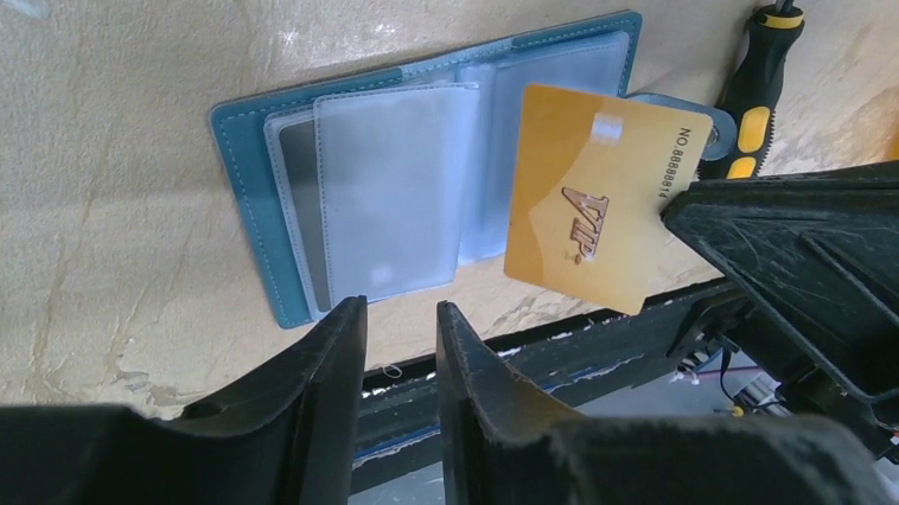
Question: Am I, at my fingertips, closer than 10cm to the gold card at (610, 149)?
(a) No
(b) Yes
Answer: b

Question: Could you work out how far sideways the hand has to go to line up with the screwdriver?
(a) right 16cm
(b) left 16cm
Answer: a

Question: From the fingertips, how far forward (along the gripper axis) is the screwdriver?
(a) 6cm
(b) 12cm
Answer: b

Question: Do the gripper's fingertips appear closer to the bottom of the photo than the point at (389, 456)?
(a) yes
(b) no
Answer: b

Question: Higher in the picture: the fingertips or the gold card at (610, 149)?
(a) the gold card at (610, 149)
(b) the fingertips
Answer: a

